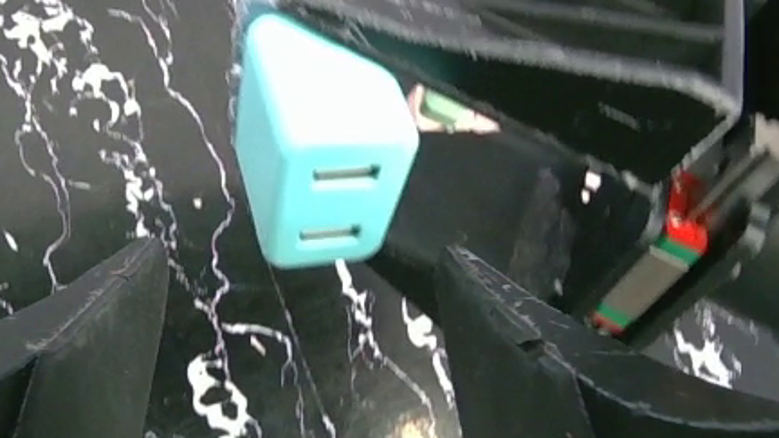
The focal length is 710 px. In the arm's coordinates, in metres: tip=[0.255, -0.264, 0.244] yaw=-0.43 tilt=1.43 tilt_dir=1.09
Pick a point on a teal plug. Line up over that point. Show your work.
Teal plug: at (318, 146)
Spot straight below the gripper: (302, 270)
Error right in the image ≈ -0.010 m (as if seen from straight overhead; perspective puts the point's pixel right of the landing spot)
Error up in the image ≈ 0.004 m
Image right, in the arm's axes = (cos(yaw), sin(yaw)) = (cos(-0.43), sin(-0.43)) = (0.909, -0.417)
Image up, in the arm's axes = (-sin(yaw), cos(yaw)) = (0.417, 0.909)
Move = error right · image right + error up · image up = -0.010 · (0.909, -0.417) + 0.004 · (0.417, 0.909) = (-0.007, 0.008) m
Target = tip + move = (0.255, -0.264) + (-0.007, 0.008) = (0.248, -0.256) m
Length of the move = √((-0.007)² + 0.008²) = 0.011 m
Already lined up (within 0.02 m)? 0.011 < 0.02, so yes
